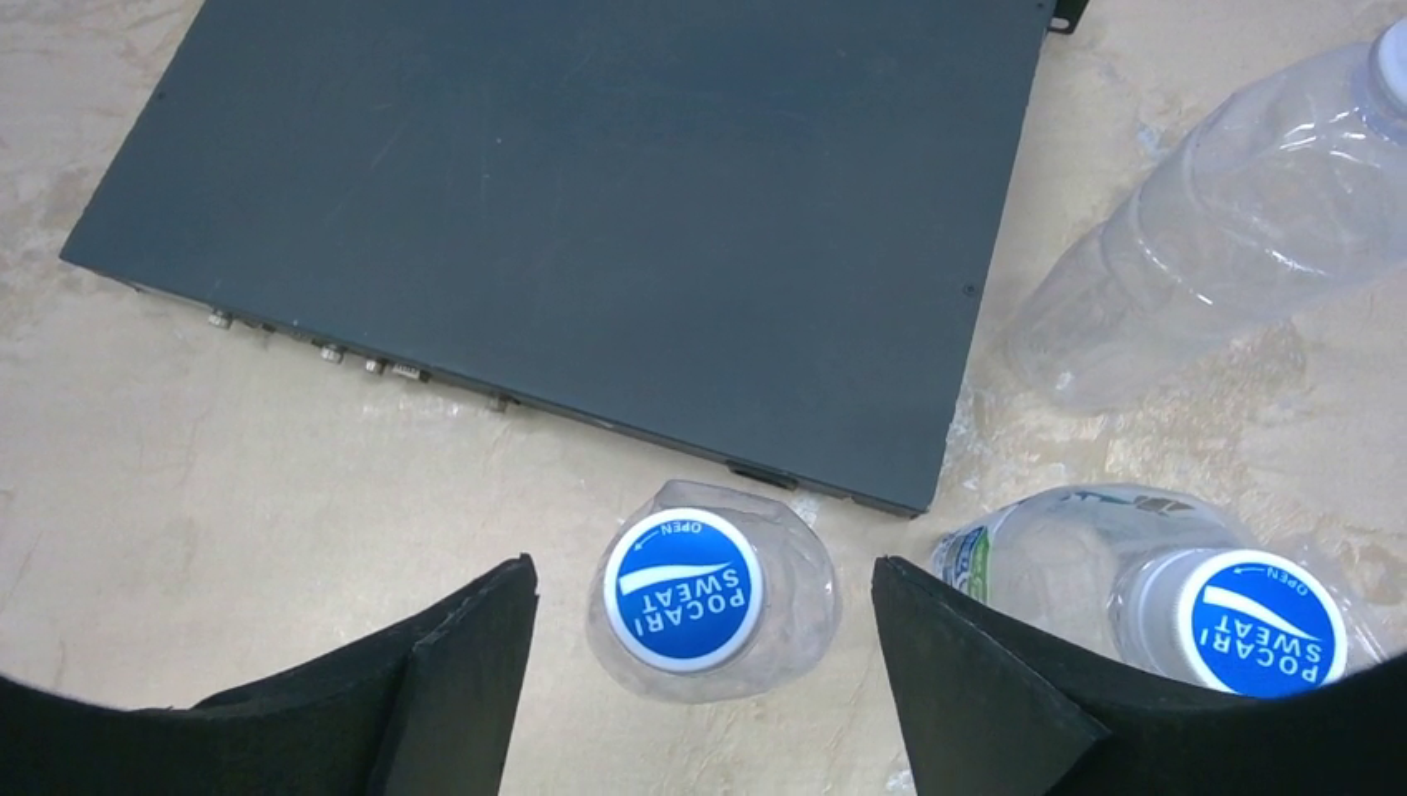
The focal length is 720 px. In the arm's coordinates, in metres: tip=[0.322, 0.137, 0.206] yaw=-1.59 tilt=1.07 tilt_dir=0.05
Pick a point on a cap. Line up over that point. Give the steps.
Cap: at (1263, 639)
Where the gripper would land: (760, 622)
Offset right in the picture: about 0.102 m
Offset up in the picture: about -0.013 m
Picture right, in the arm's axes = (cos(yaw), sin(yaw)) = (cos(-1.59), sin(-1.59)) = (-0.019, -1.000)
Picture up, in the arm's axes = (-sin(yaw), cos(yaw)) = (1.000, -0.019)
Move = offset right * picture right + offset up * picture up = 0.102 * (-0.019, -1.000) + (-0.013) * (1.000, -0.019) = (-0.015, -0.102) m
Target = tip + move = (0.322, 0.137) + (-0.015, -0.102) = (0.307, 0.035) m
Distance to move = sqrt((-0.015)^2 + (-0.102)^2) = 0.103 m
Lined up before moving (within 0.02 m)? 0.103 >= 0.02, so no
